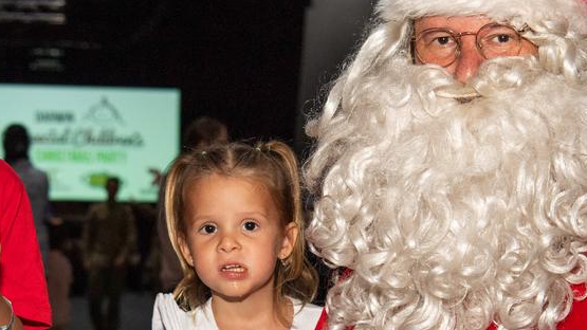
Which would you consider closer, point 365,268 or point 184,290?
point 365,268

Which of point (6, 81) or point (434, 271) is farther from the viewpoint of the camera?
point (6, 81)

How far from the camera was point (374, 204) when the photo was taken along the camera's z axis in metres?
1.46

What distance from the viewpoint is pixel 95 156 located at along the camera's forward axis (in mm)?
16019

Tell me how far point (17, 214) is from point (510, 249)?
861 millimetres

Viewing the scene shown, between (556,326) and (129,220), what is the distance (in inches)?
355

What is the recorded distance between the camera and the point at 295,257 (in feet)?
6.29

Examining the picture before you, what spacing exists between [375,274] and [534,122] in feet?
0.88

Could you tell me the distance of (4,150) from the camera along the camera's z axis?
5990 millimetres

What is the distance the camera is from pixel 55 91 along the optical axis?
16.1 m

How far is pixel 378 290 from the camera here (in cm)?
142

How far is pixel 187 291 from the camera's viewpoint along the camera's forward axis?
1.93m

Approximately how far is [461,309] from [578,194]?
0.64ft

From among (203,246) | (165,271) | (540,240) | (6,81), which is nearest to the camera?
(540,240)

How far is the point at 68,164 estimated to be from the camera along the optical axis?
1585 centimetres

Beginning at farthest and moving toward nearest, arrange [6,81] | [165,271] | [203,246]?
[6,81] > [165,271] > [203,246]

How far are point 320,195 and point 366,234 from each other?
12 centimetres

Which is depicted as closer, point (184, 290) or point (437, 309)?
point (437, 309)

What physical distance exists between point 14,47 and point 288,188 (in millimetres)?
14864

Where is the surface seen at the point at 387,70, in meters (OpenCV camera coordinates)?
(0.13, -0.13, 1.55)

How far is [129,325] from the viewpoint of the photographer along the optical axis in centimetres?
1197

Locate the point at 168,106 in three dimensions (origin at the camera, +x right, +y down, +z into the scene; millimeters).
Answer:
(-1808, -844, 16429)

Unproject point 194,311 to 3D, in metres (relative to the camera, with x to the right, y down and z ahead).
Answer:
(-0.17, 0.25, 1.89)
